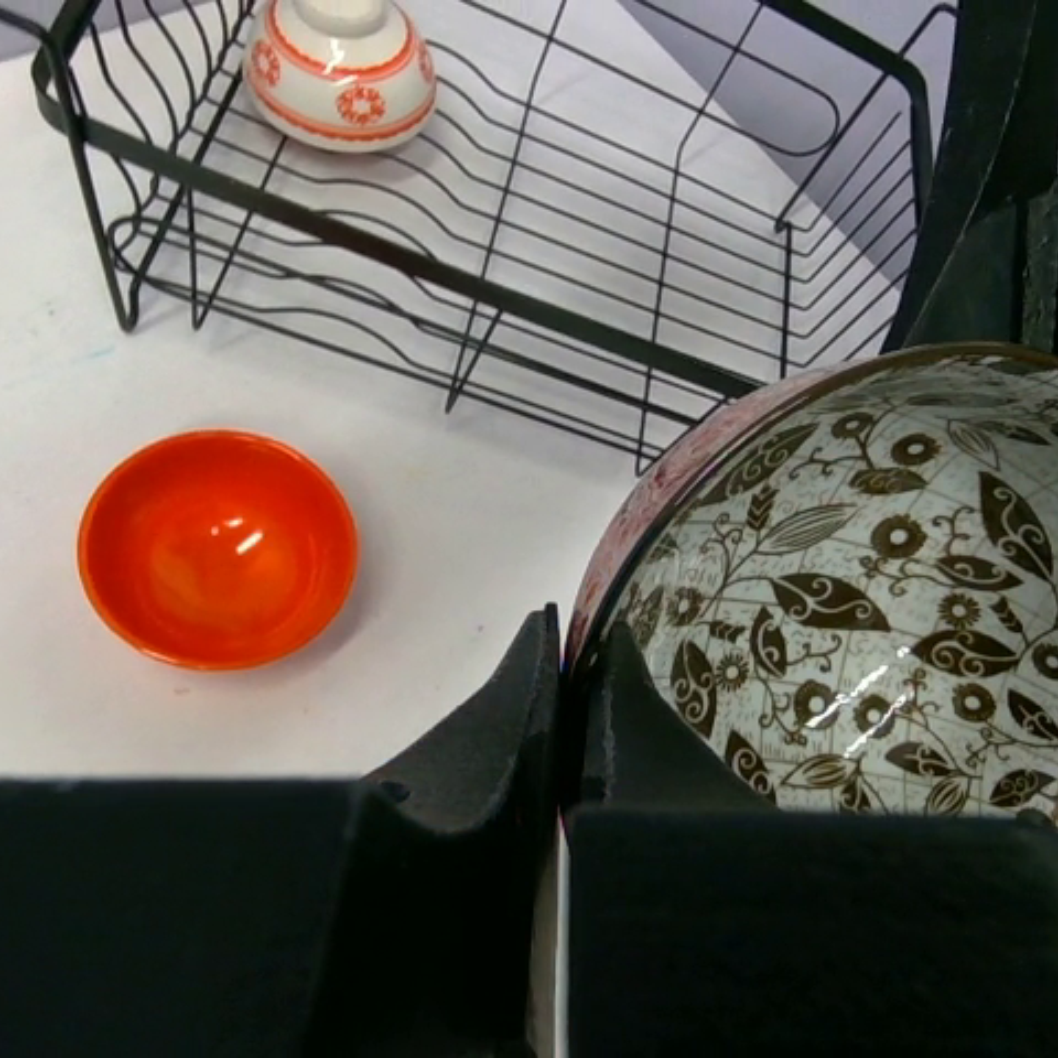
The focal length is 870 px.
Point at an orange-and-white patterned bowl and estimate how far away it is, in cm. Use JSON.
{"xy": [340, 71], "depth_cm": 48.2}
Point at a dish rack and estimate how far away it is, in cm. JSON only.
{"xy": [589, 254], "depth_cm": 58.8}
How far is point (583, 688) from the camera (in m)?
0.11
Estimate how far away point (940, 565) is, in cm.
17.7
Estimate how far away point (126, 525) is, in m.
0.38
